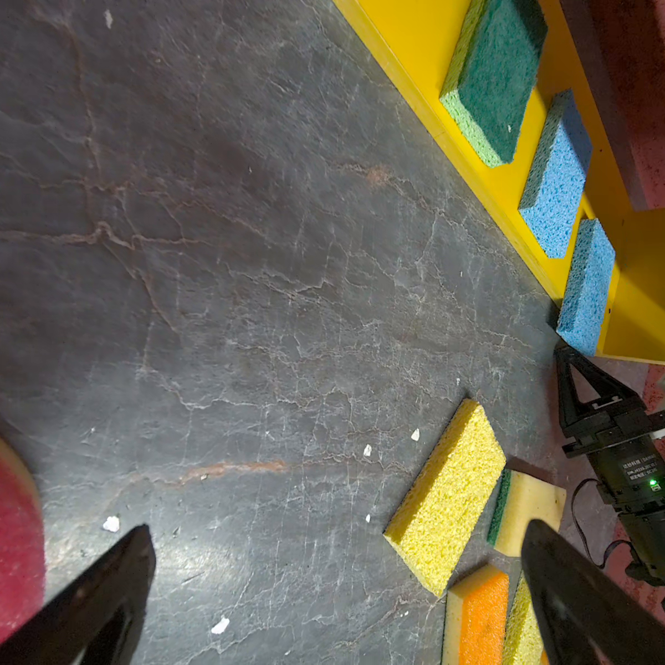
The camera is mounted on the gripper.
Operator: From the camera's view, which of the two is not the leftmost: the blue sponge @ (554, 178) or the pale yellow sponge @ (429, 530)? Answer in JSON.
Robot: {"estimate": "the blue sponge"}
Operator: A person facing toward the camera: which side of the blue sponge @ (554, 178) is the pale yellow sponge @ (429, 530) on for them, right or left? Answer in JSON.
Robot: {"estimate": "right"}
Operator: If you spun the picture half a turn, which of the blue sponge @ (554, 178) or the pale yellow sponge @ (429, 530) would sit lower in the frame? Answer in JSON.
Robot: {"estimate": "the blue sponge"}
